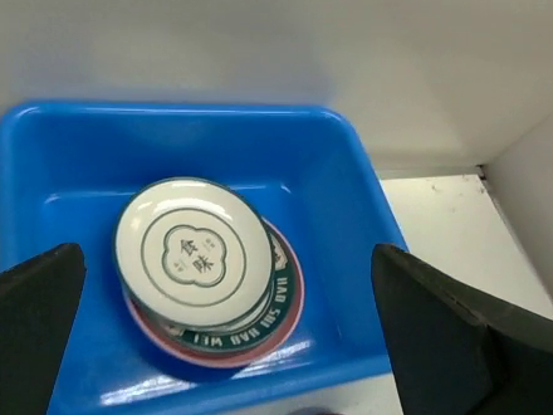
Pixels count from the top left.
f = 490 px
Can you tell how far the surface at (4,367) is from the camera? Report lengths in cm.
Maybe 9.7 centimetres.
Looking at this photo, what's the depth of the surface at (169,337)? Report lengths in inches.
Looks like 18.7 inches.
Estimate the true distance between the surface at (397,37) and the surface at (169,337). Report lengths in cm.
Looks like 39.0 centimetres.
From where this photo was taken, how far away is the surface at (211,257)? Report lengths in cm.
55.1 centimetres or so.
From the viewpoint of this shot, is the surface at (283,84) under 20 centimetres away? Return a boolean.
False
